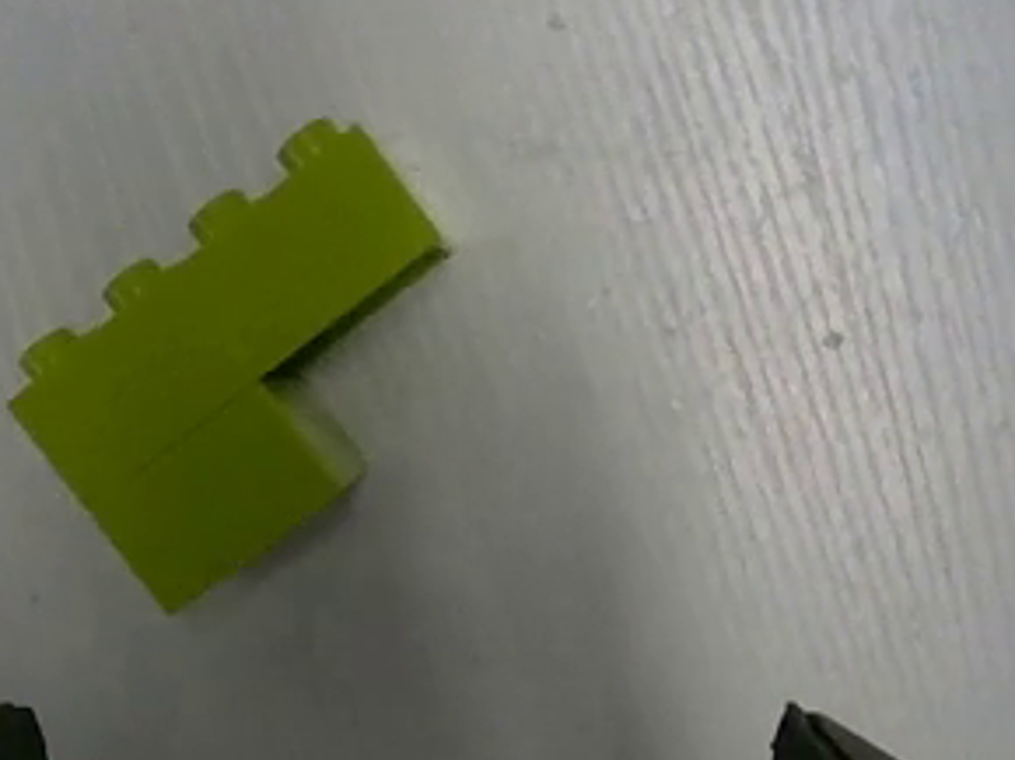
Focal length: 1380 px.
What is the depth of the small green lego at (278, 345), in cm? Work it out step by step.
Real span: about 6.3 cm
Endpoints: (82, 501), (431, 225)
Span in pixels = sqrt((431 - 82)^2 + (501 - 225)^2) = 445 px
Depth = focal length * real span / span in pixels = 1380 * 6.3 / 445 = 19.5 cm
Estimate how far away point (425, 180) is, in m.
0.214
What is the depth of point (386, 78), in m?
0.211
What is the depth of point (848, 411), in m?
0.217
